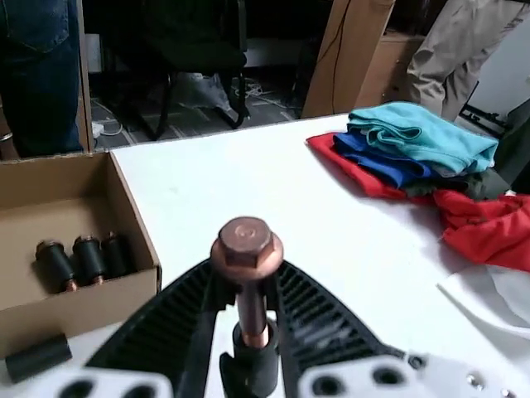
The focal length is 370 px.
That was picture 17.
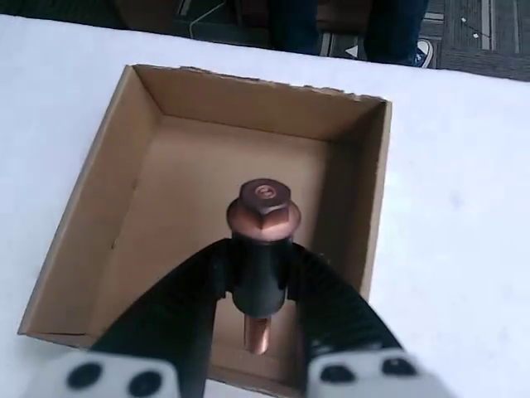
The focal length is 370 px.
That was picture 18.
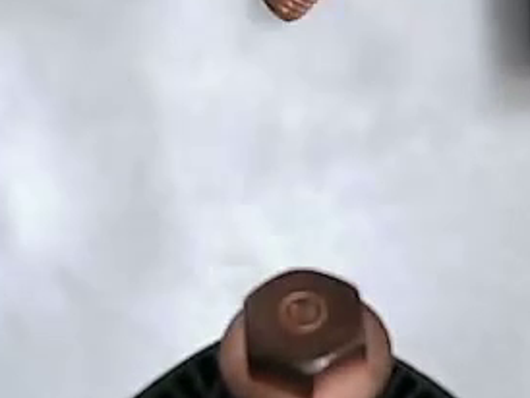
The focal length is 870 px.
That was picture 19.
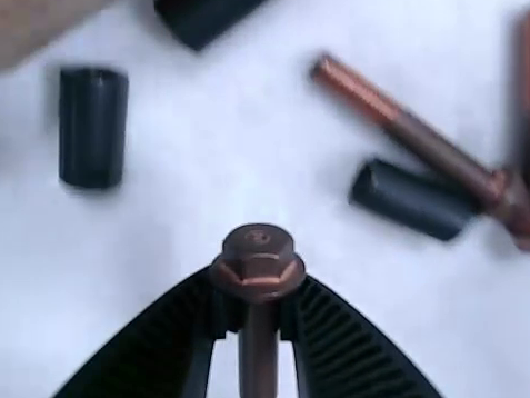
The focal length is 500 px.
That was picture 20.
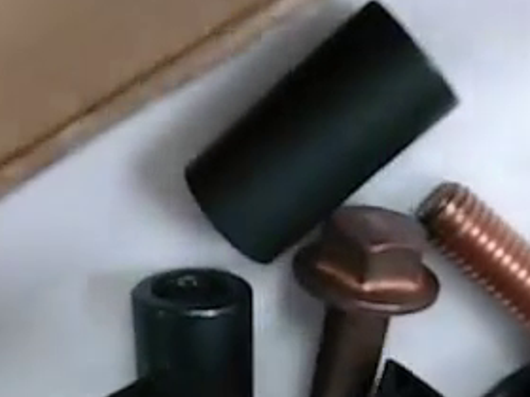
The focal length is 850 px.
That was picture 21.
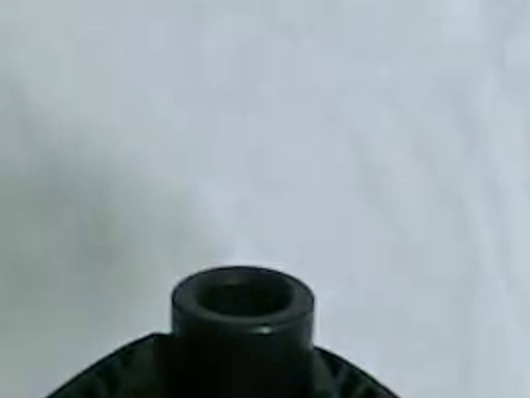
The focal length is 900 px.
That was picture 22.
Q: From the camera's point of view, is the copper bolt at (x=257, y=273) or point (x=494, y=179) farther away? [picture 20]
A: point (x=494, y=179)
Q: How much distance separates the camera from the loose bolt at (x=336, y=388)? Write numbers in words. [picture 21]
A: thirteen centimetres
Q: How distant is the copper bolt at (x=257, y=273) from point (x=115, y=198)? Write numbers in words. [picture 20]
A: eight centimetres
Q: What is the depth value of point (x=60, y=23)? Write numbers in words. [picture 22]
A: seventeen centimetres
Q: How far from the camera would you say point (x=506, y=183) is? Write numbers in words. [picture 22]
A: seventeen centimetres
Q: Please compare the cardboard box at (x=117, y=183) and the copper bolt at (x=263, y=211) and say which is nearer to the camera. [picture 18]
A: the copper bolt
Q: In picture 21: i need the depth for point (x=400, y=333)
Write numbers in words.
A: fourteen centimetres
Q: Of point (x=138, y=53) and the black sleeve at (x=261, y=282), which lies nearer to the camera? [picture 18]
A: the black sleeve at (x=261, y=282)
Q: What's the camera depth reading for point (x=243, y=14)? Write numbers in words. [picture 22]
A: seventeen centimetres
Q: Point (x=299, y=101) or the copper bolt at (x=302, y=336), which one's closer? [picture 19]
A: the copper bolt at (x=302, y=336)
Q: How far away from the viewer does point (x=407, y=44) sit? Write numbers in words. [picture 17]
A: one hundred eighty-seven centimetres
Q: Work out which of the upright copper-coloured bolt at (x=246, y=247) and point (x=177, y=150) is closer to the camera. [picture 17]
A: the upright copper-coloured bolt at (x=246, y=247)
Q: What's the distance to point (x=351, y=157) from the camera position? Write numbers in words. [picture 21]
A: eleven centimetres
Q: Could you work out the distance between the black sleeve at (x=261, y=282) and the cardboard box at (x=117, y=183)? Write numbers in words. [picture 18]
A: fifteen centimetres
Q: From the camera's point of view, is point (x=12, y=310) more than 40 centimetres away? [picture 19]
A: nope
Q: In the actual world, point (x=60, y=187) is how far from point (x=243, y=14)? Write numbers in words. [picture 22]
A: five centimetres
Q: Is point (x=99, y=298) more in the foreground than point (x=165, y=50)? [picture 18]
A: yep
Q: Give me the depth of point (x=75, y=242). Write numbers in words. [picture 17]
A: thirty-one centimetres
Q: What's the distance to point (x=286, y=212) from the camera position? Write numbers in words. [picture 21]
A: eleven centimetres
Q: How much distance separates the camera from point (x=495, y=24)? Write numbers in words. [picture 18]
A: one hundred twelve centimetres
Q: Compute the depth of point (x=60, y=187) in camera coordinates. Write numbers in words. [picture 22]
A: seventeen centimetres
